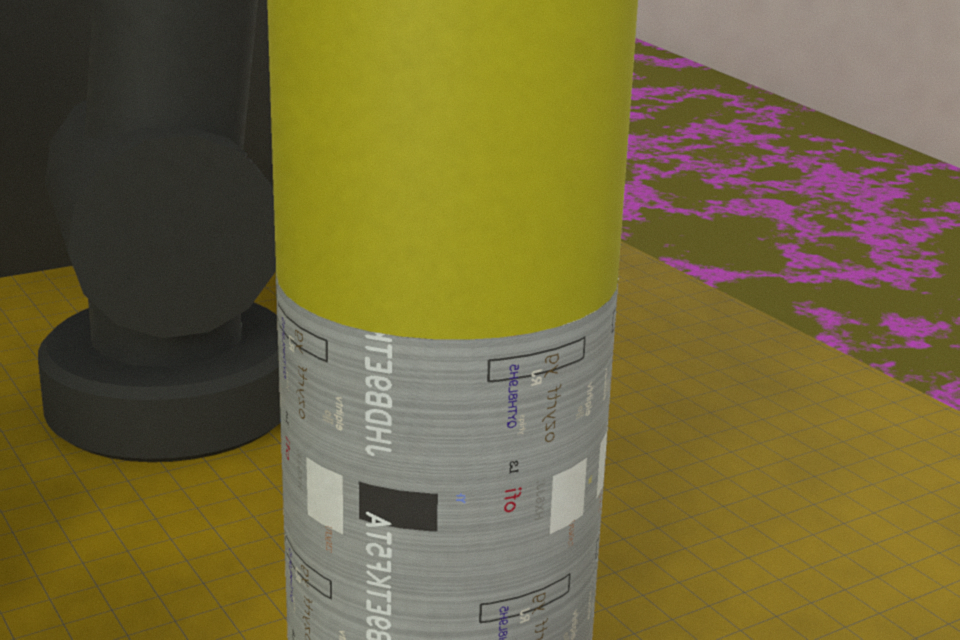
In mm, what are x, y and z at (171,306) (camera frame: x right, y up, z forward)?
(-124, 5, 552)

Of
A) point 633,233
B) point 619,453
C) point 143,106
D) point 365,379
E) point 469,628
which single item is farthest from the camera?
point 633,233

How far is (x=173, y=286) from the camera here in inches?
21.63

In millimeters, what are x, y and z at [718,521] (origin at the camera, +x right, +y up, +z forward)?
(94, -80, 541)

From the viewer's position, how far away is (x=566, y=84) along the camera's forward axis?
0.985 feet

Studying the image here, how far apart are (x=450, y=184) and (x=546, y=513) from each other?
92 mm

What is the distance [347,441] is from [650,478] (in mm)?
263

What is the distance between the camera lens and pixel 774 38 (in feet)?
13.879

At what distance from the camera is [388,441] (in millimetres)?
328

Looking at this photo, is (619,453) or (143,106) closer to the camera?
(143,106)

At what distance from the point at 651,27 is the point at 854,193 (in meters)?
1.739

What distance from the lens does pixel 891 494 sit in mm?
565

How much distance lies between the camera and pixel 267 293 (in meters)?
0.746

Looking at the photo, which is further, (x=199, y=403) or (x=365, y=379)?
(x=199, y=403)

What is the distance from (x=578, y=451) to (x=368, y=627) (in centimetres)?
7.0

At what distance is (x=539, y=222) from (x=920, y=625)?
0.257 meters

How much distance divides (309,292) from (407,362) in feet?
0.098

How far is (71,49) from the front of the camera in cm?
73.3

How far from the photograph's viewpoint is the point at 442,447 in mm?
326

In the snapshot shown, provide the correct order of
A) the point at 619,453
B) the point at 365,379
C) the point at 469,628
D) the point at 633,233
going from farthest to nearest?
the point at 633,233 → the point at 619,453 → the point at 469,628 → the point at 365,379

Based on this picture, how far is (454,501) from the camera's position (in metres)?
0.332

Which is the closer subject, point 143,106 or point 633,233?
point 143,106

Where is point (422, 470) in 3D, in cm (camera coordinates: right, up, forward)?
(-1.4, -3.6, 32.9)
